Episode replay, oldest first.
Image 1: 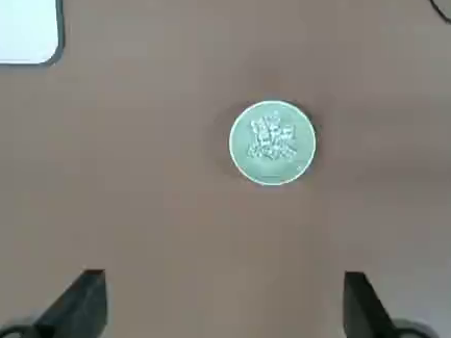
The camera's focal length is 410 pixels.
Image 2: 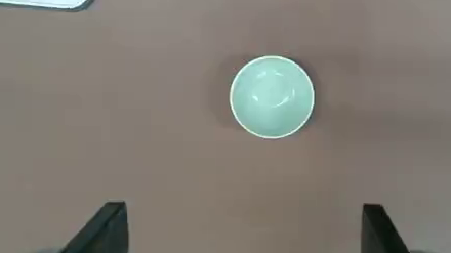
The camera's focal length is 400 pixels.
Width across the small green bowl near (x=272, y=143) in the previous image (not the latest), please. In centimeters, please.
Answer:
12.9
